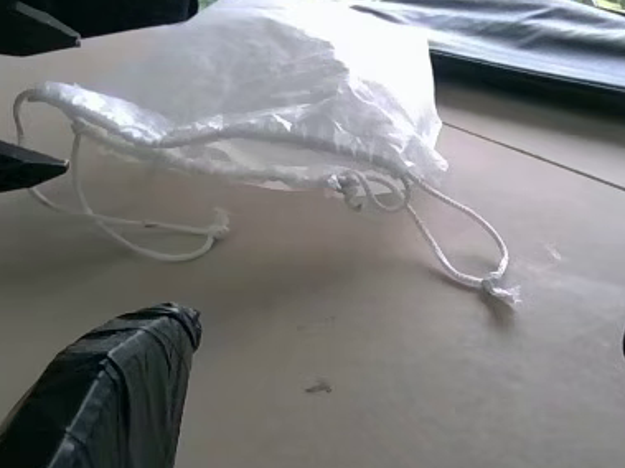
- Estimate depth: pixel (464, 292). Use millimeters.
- 258 mm
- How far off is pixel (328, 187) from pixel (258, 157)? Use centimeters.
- 3.4 cm
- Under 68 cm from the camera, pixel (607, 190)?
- yes
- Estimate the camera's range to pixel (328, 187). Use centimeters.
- 29.6 cm
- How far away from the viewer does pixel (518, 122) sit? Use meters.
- 0.425 m
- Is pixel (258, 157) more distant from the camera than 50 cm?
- no
